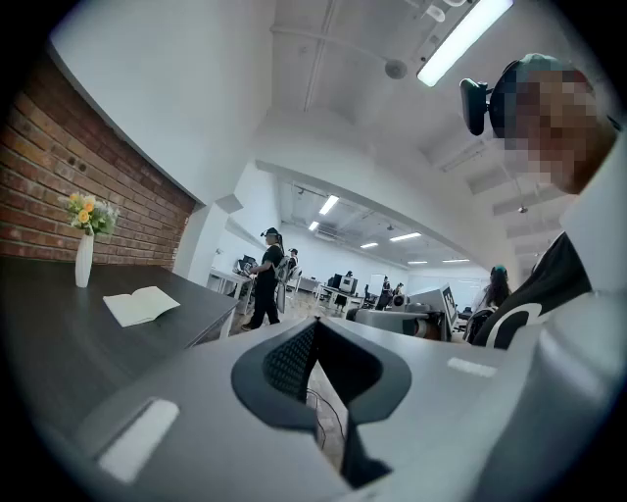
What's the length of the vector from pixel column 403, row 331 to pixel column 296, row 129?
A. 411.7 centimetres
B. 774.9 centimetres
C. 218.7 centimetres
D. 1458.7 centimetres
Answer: C.
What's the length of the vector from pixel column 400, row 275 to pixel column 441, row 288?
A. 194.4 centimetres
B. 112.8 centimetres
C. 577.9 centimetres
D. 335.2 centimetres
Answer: C.
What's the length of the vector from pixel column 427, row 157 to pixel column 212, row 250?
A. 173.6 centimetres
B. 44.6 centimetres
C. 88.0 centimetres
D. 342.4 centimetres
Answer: D.
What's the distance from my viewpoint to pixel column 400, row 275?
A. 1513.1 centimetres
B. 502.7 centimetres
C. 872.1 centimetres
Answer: B.
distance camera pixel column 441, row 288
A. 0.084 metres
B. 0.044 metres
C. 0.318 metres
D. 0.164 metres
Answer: D.
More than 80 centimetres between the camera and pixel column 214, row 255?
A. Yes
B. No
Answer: A.
